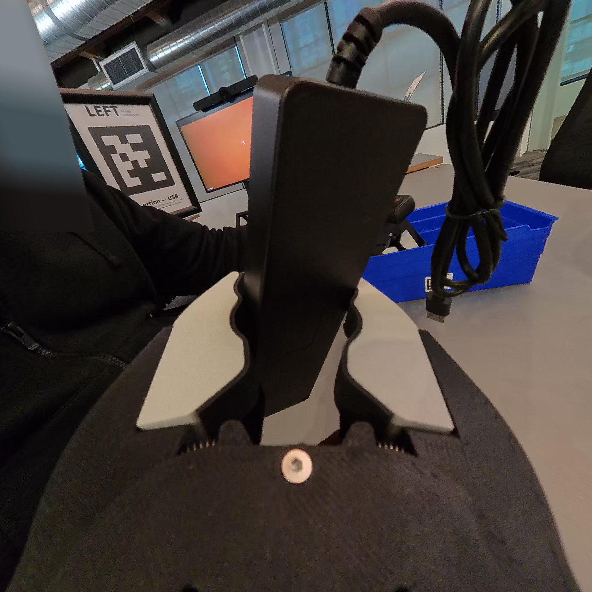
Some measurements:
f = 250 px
Would you say the black hub at pixel <323, 230> lies more than 5.8 centimetres from where the camera is?
Answer: yes
Would you say the spot at <153, 163> lies more than 200 centimetres from where the camera is?
Answer: no
Would you say the spot at <550, 481> lies more than 8.6 centimetres from where the camera is?
Answer: yes
Would you say the spot at <189, 417> lies more than 4 centimetres from where the camera is?
Answer: yes
Would you say the spot at <344, 79> lies more than 4 centimetres from where the camera is?
Answer: yes
